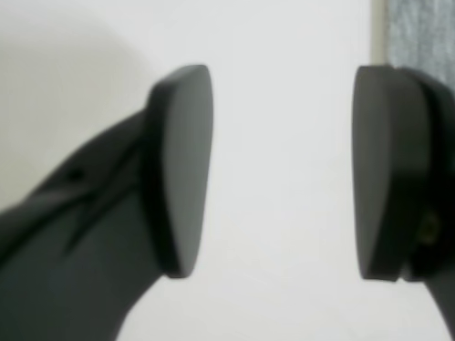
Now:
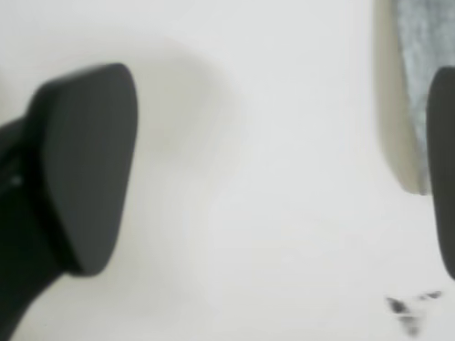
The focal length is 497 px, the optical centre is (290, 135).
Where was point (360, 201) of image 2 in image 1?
[344, 280]
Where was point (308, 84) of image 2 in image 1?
[301, 163]
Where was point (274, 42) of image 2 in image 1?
[272, 121]
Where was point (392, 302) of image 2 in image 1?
out of view
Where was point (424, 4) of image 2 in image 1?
hidden
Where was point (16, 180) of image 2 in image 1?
on the gripper
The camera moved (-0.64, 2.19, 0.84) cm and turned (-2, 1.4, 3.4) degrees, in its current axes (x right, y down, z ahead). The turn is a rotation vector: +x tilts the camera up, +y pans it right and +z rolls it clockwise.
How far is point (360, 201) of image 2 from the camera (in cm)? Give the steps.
Same point in image 1: (344, 280)
Lens distortion: small
With the camera's turn undone = (344, 280) rotated by (2, -1.4, -3.4) degrees = (339, 258)
Shift in y = 258 - 201 = 57 px
Pixels from centre = 258 - 135 = 123 px
Depth = (focal length × move down - pixels from centre × move ahead) / shift = (497 × 2.19 - 123 × 0.84) / 57 = (1088.43 - 103.32) / 57 = 985.11 / 57 = 17.3 cm
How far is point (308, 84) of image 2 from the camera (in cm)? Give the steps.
Same point in image 1: (301, 163)
Lens distortion: small
With the camera's turn undone = (301, 163) rotated by (2, -1.4, -3.4) degrees = (290, 145)
Shift in y = 145 - 84 = 61 px
Pixels from centre = 145 - 135 = 10 px
Depth = (focal length × move down - pixels from centre × move ahead) / shift = (497 × 2.19 - 10 × 0.84) / 61 = (1088.43 - 8.4) / 61 = 1080.03 / 61 = 17.7 cm
